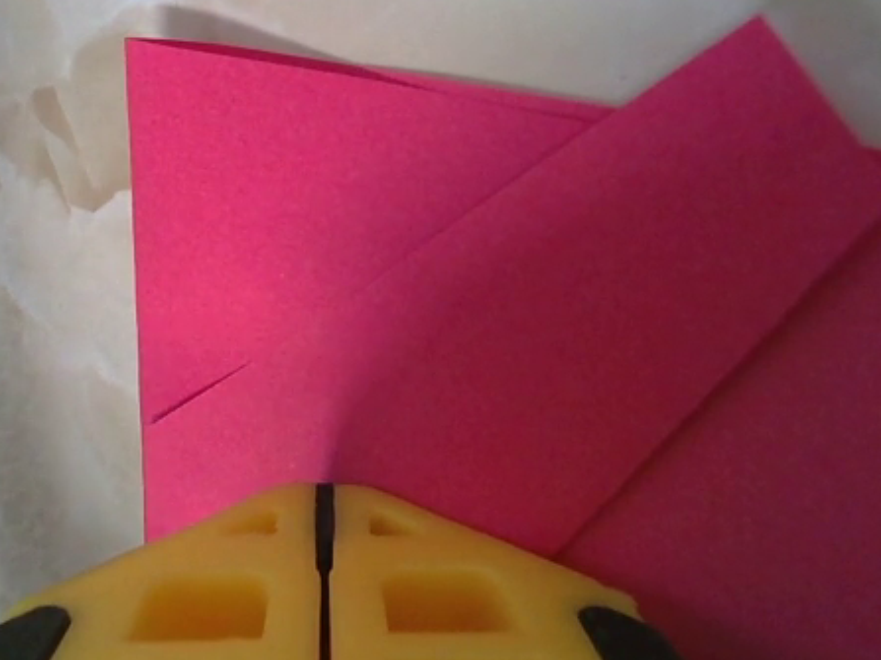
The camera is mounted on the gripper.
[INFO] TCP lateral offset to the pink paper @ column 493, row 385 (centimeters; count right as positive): 1.6
